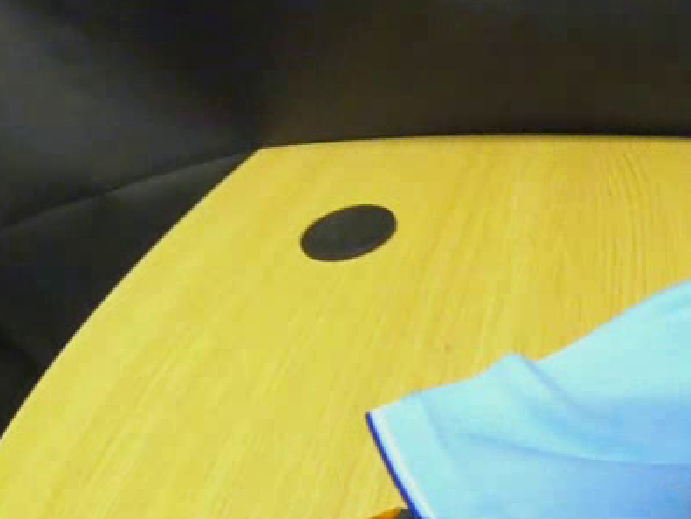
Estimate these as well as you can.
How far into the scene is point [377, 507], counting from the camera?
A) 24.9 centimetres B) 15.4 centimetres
B
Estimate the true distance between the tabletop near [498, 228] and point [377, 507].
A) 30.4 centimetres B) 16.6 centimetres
B
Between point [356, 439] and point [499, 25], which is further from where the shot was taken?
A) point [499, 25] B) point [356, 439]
A
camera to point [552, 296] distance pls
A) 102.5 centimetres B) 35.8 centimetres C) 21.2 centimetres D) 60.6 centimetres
C
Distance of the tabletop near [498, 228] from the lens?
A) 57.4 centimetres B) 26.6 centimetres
B
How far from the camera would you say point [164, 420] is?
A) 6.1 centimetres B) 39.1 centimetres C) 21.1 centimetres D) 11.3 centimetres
C
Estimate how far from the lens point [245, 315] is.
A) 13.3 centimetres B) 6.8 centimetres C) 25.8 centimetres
C
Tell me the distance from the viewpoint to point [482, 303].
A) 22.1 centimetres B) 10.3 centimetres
A
